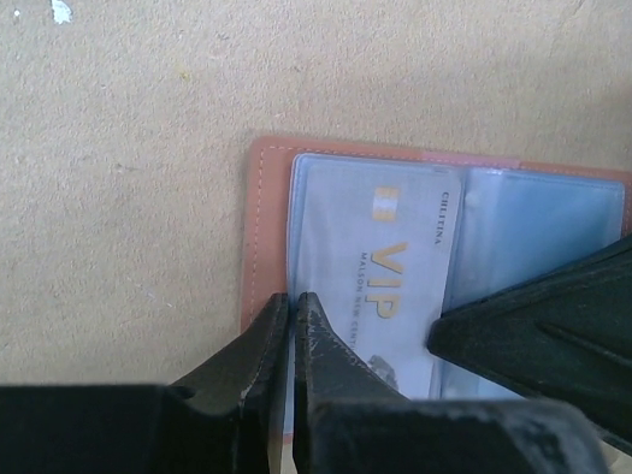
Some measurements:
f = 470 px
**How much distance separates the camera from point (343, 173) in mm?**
151 mm

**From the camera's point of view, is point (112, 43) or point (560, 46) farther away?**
point (560, 46)

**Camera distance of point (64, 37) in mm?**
130 mm

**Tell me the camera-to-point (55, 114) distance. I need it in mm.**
133 mm

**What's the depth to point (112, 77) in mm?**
135 mm

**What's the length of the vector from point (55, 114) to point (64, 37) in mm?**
22 mm

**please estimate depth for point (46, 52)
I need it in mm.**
130 mm

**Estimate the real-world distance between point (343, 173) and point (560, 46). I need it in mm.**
102 mm

